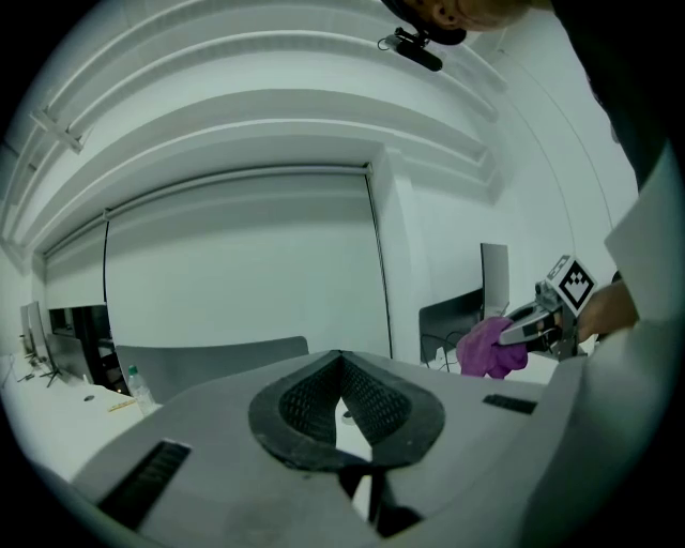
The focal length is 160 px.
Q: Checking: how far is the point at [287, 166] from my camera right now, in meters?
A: 0.725
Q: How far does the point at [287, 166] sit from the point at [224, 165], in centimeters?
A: 32.9
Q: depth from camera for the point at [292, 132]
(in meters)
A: 0.557
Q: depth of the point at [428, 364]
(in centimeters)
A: 57.0
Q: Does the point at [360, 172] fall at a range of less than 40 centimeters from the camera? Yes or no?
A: No.
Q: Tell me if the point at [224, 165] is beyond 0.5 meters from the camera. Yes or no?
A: Yes.
